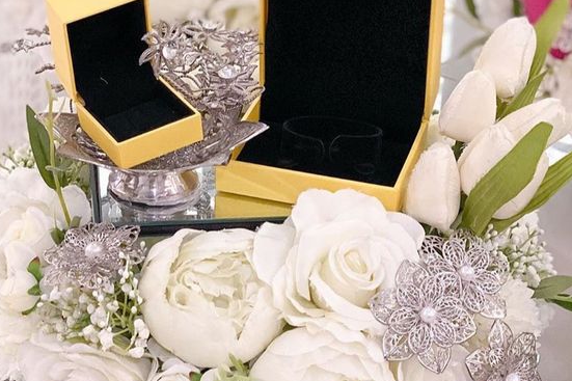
The breadth of the white artificial rose at (334, 259) is about 8.3 cm.
The white flower arrangement at (286, 301) appears at a camera distance of 85.9 cm.
Along the camera's viewing axis, the white artificial rose at (334, 259) is 85.7 cm out.
